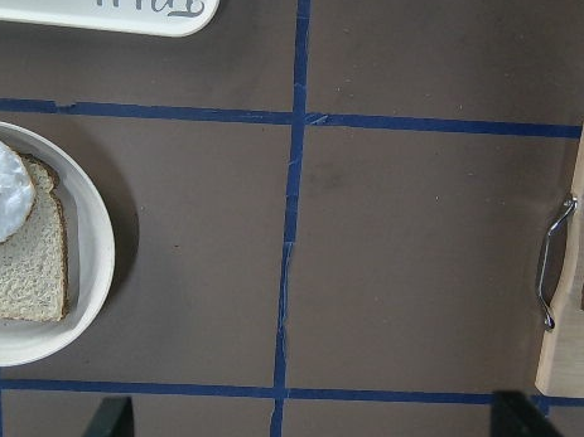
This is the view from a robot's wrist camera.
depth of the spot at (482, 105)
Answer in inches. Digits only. 18.3
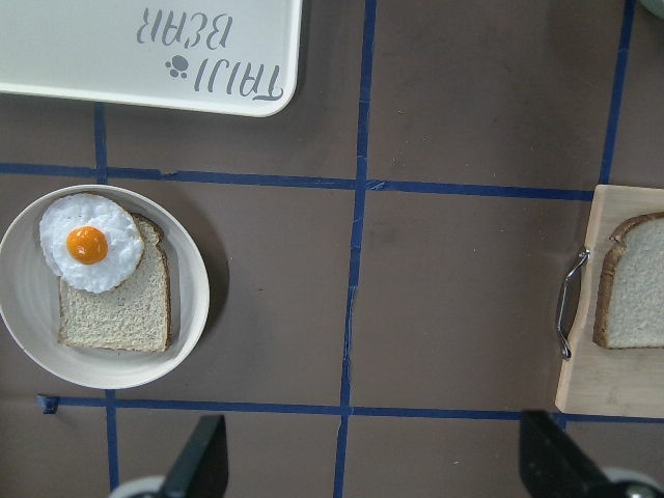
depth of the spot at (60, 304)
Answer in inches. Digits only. 18.0
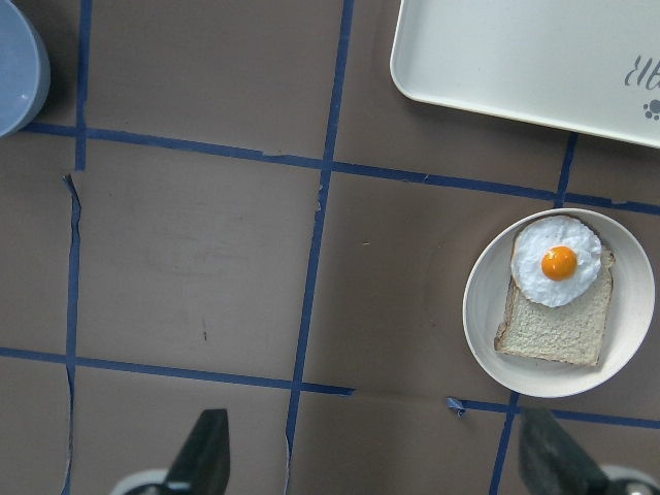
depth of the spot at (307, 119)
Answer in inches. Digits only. 18.4
